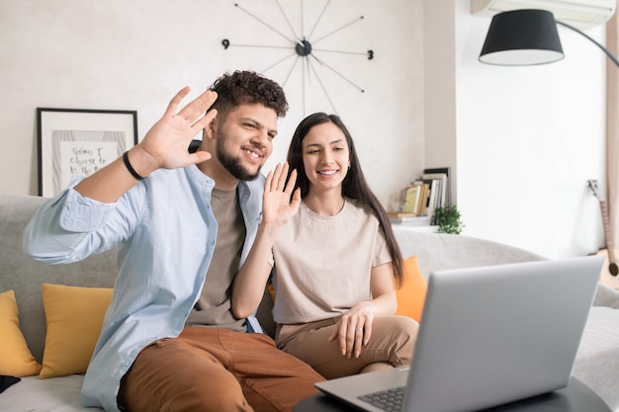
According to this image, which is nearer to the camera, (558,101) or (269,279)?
(269,279)

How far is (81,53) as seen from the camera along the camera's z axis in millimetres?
3270

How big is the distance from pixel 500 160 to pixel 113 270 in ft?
9.41

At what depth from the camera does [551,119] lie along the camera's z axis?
4262 mm

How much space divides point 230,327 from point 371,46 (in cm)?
276

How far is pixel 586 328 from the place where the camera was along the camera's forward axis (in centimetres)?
222

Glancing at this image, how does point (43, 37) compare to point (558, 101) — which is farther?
point (558, 101)

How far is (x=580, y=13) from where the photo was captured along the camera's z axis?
160 inches

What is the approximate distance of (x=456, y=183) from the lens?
12.9 ft

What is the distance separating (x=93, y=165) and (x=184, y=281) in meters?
1.98

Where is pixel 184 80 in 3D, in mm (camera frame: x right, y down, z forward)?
(-727, -730, 3488)

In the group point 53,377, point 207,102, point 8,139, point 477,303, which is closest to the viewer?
point 477,303

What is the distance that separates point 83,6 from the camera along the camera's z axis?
3266 millimetres

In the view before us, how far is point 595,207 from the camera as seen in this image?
4500 mm

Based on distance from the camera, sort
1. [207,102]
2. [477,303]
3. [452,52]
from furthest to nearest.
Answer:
[452,52] → [207,102] → [477,303]

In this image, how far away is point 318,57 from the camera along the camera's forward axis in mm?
3844

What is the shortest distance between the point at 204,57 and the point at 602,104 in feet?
9.75

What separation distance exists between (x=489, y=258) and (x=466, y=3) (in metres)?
2.01

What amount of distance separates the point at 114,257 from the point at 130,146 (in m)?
1.43

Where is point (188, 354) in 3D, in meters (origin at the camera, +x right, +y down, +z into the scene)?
(-0.29, 0.35, 1.44)

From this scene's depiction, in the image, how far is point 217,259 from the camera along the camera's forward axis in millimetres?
1752

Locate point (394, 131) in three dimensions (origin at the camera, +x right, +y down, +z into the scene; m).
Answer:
(0.58, -0.51, 4.09)

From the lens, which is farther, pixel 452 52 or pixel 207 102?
pixel 452 52
